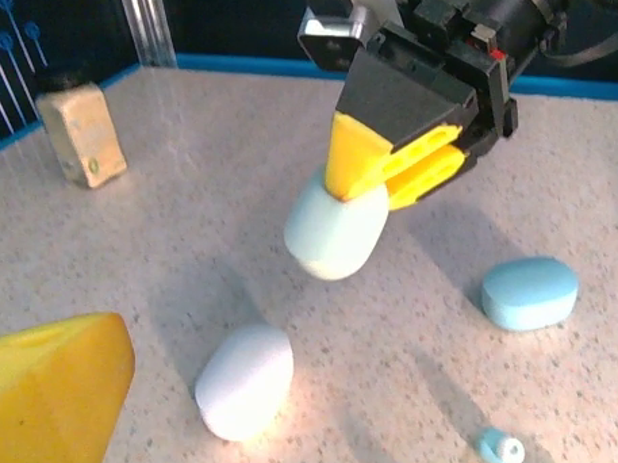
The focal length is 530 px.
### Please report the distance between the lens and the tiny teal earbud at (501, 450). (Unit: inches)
Approx. 9.5 in

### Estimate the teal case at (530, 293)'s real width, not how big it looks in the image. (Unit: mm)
Approx. 42 mm

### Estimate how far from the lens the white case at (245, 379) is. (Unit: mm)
Approx. 267 mm

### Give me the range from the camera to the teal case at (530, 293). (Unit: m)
Approx. 0.316 m

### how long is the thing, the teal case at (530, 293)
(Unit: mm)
Approx. 61 mm

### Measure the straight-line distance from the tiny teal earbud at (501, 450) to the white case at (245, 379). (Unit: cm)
Approx. 12.9 cm

